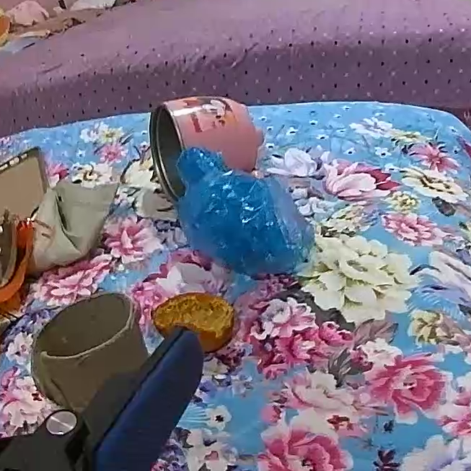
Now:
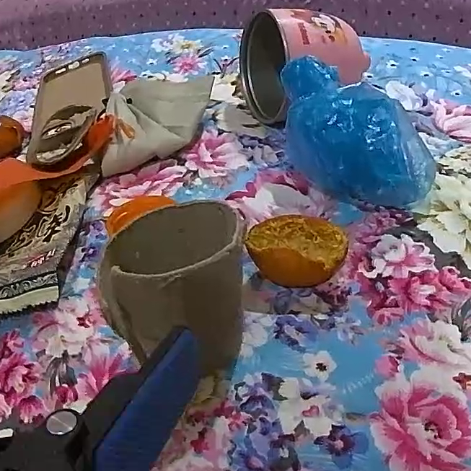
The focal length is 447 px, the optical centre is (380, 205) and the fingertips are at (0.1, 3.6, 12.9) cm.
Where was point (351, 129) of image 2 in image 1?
[226, 213]
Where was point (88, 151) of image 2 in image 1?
[24, 254]
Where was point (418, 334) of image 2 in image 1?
[299, 384]
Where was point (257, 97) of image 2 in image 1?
[170, 180]
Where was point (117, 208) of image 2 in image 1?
[58, 297]
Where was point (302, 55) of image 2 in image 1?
[191, 146]
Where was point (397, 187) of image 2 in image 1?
[277, 256]
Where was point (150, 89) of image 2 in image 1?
[71, 191]
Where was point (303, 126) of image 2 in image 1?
[188, 215]
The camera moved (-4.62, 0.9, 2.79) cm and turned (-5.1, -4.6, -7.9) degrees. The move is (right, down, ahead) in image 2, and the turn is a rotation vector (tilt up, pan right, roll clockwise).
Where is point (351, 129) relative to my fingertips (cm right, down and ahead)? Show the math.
Same point in image 1: (226, 213)
Lens distortion: small
Without the rotation = (226, 213) rotated by (5.1, 4.6, 7.9) degrees = (268, 155)
Parallax in x = 268 - 351 = -83 px
Pixels from centre = 268 - 380 = -112 px
Depth = (focal length * move right - pixels from centre * move ahead) / parallax = (447 * (-4.62) - (-112) * 2.79) / (-83) = (-2065.14 - (-312.48)) / (-83) = -1752.66 / (-83) = 21.1 cm
Right of the camera = (x - centre x) * depth / focal length = (351 - 380) * 21.1 / 447 = -1.4 cm
Down from the camera = (y - centre y) * depth / focal length = (129 - 205) * 21.1 / 447 = -3.6 cm
Offset = (right, down, depth) - fingertips = (-1.4, -3.6, 21.1) - (0.1, 3.6, 12.9) = (-1.5, -7.2, 8.2) cm
Is that point where the fingertips would close? no
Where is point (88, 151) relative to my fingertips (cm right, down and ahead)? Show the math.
Same point in image 1: (24, 254)
Lens distortion: too large to triangulate
Depth ≈ 22.4 cm
Right of the camera ≈ -17.4 cm
Down from the camera ≈ -3.2 cm
Offset = (right, down, depth) - fingertips = (-17.4, -3.2, 22.4) - (0.1, 3.6, 12.9) = (-17.5, -6.8, 9.5) cm
Is that point where the fingertips would close? no
